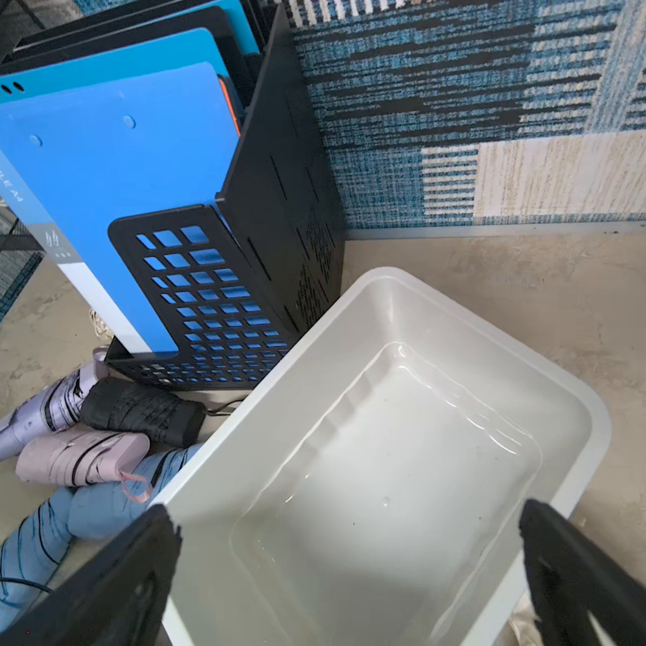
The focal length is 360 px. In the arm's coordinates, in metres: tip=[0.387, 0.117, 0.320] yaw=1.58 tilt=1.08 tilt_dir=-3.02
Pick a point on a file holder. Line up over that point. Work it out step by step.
File holder: pixel (205, 302)
Spot straight below the gripper: (417, 572)
Error right in the picture: about -0.148 m
Error up in the picture: about 0.174 m
Picture right, in the arm's axes = (cos(yaw), sin(yaw)) = (cos(1.58), sin(1.58)) = (-0.009, 1.000)
Picture up, in the arm's axes = (-sin(yaw), cos(yaw)) = (-1.000, -0.009)
Move = error right * picture right + error up * picture up = -0.148 * (-0.009, 1.000) + 0.174 * (-1.000, -0.009) = (-0.173, -0.150) m
Goal = tip + move = (0.387, 0.117) + (-0.173, -0.150) = (0.214, -0.033) m
Distance to move = sqrt((-0.173)^2 + (-0.150)^2) = 0.229 m
Lined up before moving (within 0.02 m)? 0.229 >= 0.02, so no
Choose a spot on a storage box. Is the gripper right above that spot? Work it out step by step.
Storage box: pixel (318, 380)
Spot straight below the gripper: (417, 572)
Error right in the picture: about -0.072 m
Error up in the picture: about 0.140 m
Picture right, in the arm's axes = (cos(yaw), sin(yaw)) = (cos(1.58), sin(1.58)) = (-0.009, 1.000)
Picture up, in the arm's axes = (-sin(yaw), cos(yaw)) = (-1.000, -0.009)
Move = error right * picture right + error up * picture up = -0.072 * (-0.009, 1.000) + 0.140 * (-1.000, -0.009) = (-0.139, -0.073) m
Goal = tip + move = (0.387, 0.117) + (-0.139, -0.073) = (0.248, 0.044) m
Distance to move = sqrt((-0.139)^2 + (-0.073)^2) = 0.157 m
Lined up (within 0.02 m)? 0.157 >= 0.02, so no
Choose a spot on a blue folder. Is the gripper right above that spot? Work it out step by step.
Blue folder: pixel (104, 183)
Spot straight below the gripper: (417, 572)
Error right in the picture: about -0.214 m
Error up in the picture: about 0.242 m
Picture right, in the arm's axes = (cos(yaw), sin(yaw)) = (cos(1.58), sin(1.58)) = (-0.009, 1.000)
Picture up, in the arm's axes = (-sin(yaw), cos(yaw)) = (-1.000, -0.009)
Move = error right * picture right + error up * picture up = -0.214 * (-0.009, 1.000) + 0.242 * (-1.000, -0.009) = (-0.240, -0.216) m
Goal = tip + move = (0.387, 0.117) + (-0.240, -0.216) = (0.147, -0.099) m
Distance to move = sqrt((-0.240)^2 + (-0.216)^2) = 0.323 m
Lined up (within 0.02 m)? 0.323 >= 0.02, so no
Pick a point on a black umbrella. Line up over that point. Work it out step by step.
Black umbrella: pixel (140, 410)
Spot straight below the gripper: (417, 572)
Error right in the picture: about -0.323 m
Error up in the picture: about 0.158 m
Picture right, in the arm's axes = (cos(yaw), sin(yaw)) = (cos(1.58), sin(1.58)) = (-0.009, 1.000)
Picture up, in the arm's axes = (-sin(yaw), cos(yaw)) = (-1.000, -0.009)
Move = error right * picture right + error up * picture up = -0.323 * (-0.009, 1.000) + 0.158 * (-1.000, -0.009) = (-0.155, -0.324) m
Goal = tip + move = (0.387, 0.117) + (-0.155, -0.324) = (0.232, -0.207) m
Distance to move = sqrt((-0.155)^2 + (-0.324)^2) = 0.359 m
Lined up before moving (within 0.02 m)? 0.359 >= 0.02, so no
